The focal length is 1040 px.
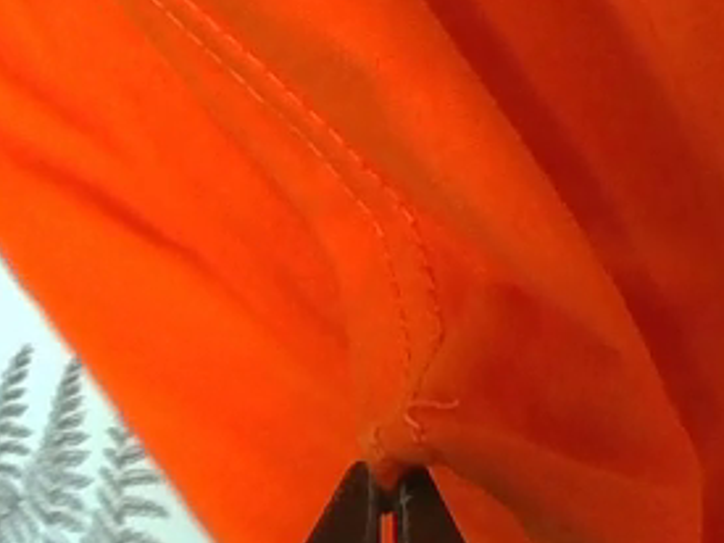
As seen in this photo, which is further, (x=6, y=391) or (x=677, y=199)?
(x=6, y=391)

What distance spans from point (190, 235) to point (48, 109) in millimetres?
44

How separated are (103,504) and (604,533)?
14.2 cm

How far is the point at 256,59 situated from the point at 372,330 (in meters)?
0.042

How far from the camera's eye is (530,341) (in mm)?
144

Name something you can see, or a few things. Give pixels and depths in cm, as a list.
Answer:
- hemmed cloth (662,133): 17.1 cm

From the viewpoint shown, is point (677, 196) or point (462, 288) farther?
point (677, 196)

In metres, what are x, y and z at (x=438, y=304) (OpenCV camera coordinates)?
(0.011, 0.005, 0.145)

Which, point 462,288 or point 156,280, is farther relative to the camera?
point 156,280

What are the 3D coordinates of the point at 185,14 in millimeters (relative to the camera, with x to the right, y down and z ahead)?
(-25, -37, 154)

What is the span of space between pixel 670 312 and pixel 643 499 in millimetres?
37

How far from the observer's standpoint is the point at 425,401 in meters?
0.132

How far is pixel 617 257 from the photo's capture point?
0.564 feet

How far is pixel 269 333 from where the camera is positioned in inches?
7.70

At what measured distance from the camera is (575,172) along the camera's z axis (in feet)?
0.574

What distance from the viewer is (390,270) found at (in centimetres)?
15.0

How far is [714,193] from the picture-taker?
0.167 metres

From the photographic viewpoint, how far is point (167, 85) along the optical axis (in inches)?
8.24
